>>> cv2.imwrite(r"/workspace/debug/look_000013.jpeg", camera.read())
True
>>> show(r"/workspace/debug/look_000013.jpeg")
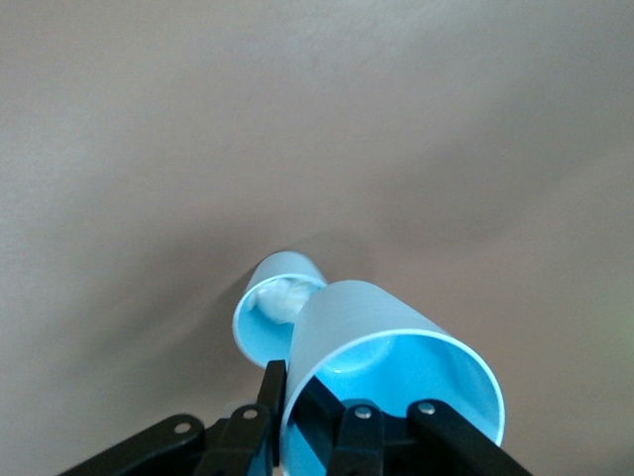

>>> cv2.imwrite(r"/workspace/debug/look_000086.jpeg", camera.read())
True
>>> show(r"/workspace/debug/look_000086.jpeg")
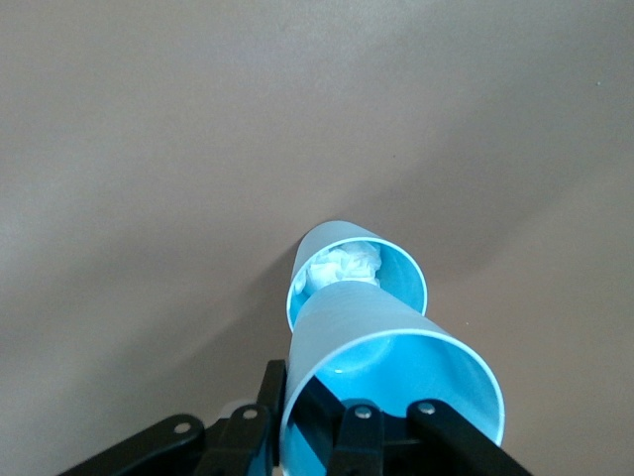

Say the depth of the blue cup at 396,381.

192 millimetres

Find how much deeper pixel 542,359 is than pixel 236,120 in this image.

76 millimetres

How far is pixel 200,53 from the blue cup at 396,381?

220 millimetres

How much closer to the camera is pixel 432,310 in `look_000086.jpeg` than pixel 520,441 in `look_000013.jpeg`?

128 millimetres

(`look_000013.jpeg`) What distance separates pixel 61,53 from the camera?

272 millimetres

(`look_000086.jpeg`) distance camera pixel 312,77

244 millimetres

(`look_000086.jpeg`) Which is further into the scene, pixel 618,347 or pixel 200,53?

pixel 618,347

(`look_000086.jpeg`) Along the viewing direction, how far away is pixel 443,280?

292 millimetres

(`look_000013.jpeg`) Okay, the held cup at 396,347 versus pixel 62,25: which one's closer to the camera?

the held cup at 396,347

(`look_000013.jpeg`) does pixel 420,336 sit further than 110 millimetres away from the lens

yep

